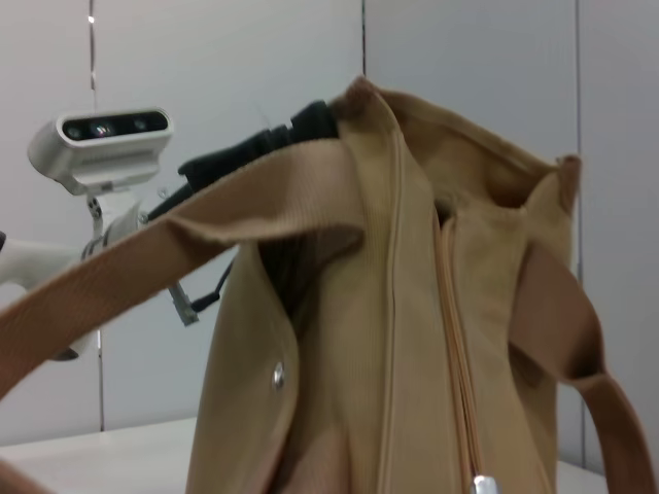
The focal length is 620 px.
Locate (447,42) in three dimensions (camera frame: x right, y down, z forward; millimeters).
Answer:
(146, -272, 827)

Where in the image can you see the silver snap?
(279, 376)

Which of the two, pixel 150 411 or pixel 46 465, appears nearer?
pixel 46 465

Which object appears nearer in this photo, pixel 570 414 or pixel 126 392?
pixel 570 414

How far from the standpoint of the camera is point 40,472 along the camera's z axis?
2.290 feet

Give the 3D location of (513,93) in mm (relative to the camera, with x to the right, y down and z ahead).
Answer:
(207, -182, 733)

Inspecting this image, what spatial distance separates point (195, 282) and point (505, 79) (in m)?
0.49

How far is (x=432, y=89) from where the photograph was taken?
85.2cm

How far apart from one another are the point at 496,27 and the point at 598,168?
0.755 feet

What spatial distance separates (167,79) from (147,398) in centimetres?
43.6

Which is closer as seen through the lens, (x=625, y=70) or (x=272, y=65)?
(x=625, y=70)

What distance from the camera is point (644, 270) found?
23.48 inches

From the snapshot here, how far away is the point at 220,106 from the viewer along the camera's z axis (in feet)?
2.90

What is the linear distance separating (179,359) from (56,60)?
1.386 feet

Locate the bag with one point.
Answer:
(340,391)

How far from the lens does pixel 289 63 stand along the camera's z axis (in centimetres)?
93.2

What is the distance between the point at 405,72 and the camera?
2.959 feet

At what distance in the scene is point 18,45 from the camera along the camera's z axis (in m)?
0.76

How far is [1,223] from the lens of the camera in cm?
75.8
